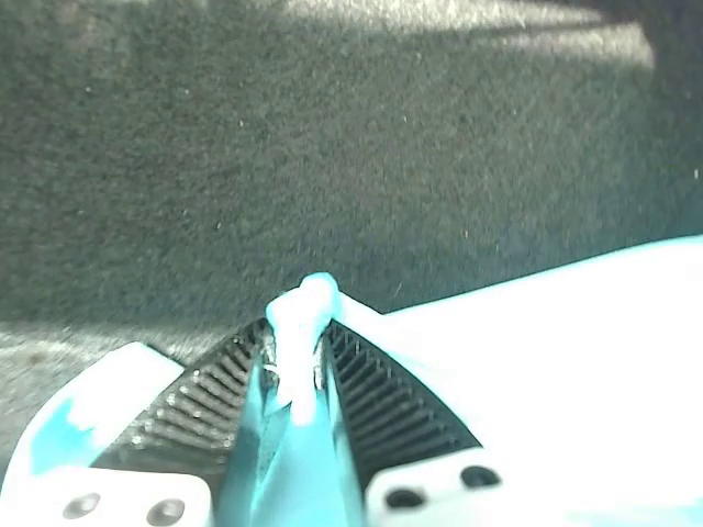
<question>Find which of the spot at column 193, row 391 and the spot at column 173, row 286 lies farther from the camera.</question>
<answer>The spot at column 173, row 286</answer>
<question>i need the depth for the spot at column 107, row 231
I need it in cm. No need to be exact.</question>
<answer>15 cm</answer>
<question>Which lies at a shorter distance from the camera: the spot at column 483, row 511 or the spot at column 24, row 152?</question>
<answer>The spot at column 483, row 511</answer>
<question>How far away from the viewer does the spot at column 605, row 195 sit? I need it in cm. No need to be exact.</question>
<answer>16 cm</answer>
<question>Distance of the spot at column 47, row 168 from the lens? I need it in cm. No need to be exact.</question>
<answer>15 cm</answer>
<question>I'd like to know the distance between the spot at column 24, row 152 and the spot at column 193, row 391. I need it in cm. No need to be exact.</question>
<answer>10 cm</answer>
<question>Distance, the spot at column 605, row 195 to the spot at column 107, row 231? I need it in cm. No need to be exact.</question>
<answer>16 cm</answer>
